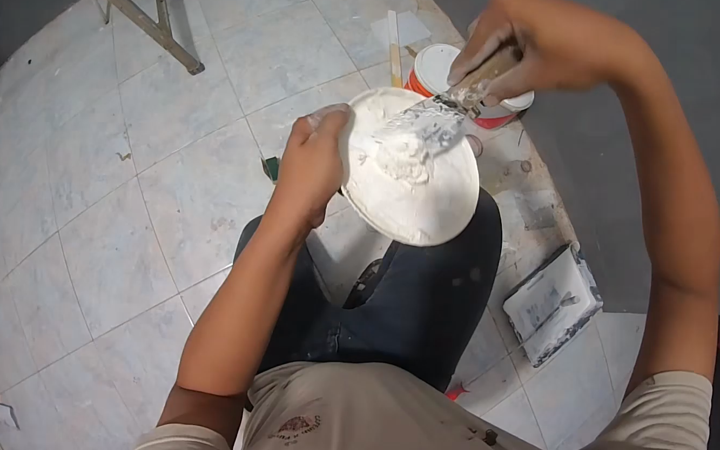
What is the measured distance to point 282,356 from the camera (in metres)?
0.541

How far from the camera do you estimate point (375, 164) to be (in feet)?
1.111

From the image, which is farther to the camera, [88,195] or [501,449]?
[88,195]

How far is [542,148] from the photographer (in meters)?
1.036

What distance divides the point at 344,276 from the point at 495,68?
2.390 ft

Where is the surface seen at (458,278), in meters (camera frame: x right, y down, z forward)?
(0.154, 0.083, 0.497)

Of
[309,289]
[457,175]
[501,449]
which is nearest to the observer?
[501,449]

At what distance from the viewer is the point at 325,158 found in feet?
0.968

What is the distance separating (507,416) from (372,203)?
3.194ft

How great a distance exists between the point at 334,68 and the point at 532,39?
3.039 feet

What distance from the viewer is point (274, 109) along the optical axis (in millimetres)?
939

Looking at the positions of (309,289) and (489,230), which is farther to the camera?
(309,289)

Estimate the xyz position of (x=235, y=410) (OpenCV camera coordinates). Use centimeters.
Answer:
(-15.4, 22.6, 33.9)

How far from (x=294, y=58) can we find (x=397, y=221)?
2.856 feet

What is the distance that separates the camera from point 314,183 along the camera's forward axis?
288 mm

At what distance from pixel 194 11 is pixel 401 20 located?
31.16 inches

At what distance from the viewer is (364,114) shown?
34.8 cm

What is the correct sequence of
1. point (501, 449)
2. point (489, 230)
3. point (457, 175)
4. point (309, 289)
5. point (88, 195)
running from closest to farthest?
point (501, 449)
point (457, 175)
point (489, 230)
point (309, 289)
point (88, 195)

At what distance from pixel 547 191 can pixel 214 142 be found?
1102mm

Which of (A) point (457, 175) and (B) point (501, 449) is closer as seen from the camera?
(B) point (501, 449)

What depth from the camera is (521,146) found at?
1043mm

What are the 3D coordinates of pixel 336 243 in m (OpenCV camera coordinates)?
(-0.063, 0.049, 0.898)

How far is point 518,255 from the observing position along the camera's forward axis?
0.987m
